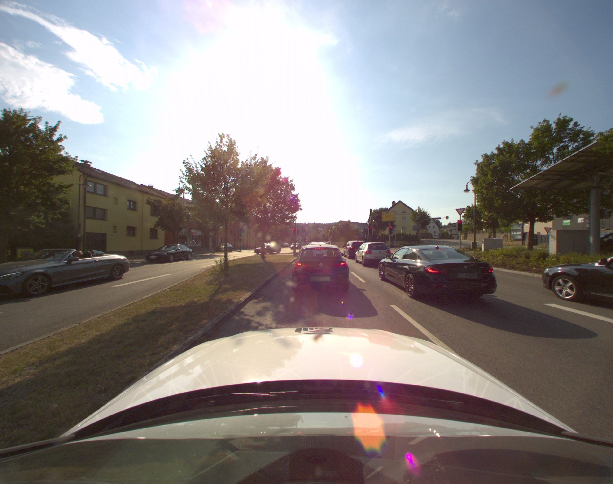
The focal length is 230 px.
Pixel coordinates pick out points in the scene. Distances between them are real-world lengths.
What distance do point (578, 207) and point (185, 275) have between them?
21.6m

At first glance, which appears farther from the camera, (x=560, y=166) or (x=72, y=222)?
(x=72, y=222)

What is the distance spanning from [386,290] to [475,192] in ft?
46.9

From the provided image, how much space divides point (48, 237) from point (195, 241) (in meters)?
21.3

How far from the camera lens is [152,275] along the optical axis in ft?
35.7

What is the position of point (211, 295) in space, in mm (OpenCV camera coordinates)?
(-2605, 1414, 6009)

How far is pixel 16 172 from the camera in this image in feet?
36.6

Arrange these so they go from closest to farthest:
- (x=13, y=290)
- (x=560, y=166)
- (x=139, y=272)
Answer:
1. (x=13, y=290)
2. (x=560, y=166)
3. (x=139, y=272)

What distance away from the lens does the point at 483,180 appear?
14.8 metres

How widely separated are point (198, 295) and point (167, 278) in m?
5.23

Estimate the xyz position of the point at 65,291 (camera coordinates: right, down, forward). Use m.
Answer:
(-7.98, 1.64, 7.46)

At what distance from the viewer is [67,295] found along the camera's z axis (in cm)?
679

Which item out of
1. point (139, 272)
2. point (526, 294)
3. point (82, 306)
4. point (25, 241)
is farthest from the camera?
point (25, 241)

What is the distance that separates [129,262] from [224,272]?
14.1ft

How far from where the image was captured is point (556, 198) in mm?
13388

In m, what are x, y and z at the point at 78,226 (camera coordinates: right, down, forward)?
(-18.75, -1.15, 18.54)

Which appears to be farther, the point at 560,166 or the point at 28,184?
the point at 28,184

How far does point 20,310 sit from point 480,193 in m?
21.2

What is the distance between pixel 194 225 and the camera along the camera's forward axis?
3699 centimetres

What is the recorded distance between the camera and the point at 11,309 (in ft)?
17.6

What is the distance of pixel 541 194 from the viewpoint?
1380 cm

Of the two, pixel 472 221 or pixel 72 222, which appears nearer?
pixel 72 222

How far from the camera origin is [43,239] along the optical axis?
17096 mm
